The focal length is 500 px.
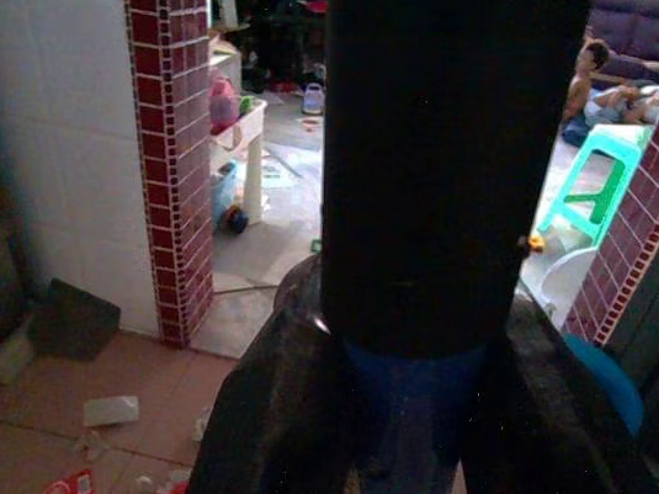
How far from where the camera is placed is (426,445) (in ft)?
0.242

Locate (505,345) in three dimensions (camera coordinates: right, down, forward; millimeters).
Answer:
(24, 13, 67)

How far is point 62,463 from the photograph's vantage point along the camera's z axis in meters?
0.901

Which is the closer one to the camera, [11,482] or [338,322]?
[338,322]

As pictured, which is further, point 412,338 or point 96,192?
point 96,192

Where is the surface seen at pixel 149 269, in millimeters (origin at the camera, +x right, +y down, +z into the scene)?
(-374, 46, 1069)

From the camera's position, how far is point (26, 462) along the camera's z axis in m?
0.898

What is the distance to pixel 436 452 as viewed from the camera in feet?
0.248

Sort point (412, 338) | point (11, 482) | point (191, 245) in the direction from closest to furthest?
point (412, 338), point (11, 482), point (191, 245)

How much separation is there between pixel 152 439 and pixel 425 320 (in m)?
1.019

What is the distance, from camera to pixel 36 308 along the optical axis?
1108 millimetres

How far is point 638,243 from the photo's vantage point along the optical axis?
90.1 centimetres

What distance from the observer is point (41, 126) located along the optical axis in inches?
37.94

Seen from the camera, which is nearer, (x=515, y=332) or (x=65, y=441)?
(x=515, y=332)

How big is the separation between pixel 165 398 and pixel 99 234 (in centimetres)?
36.2

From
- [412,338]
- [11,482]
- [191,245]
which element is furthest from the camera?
[191,245]

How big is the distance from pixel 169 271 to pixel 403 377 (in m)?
1.040

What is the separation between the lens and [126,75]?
87.0 cm

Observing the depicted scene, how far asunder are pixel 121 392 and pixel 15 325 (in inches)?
10.29

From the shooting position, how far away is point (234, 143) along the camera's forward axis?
1279 mm

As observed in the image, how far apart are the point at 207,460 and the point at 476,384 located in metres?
0.036

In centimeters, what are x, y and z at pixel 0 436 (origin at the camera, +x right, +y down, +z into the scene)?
(-59.0, 34.1, 93.4)

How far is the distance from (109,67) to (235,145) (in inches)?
17.35
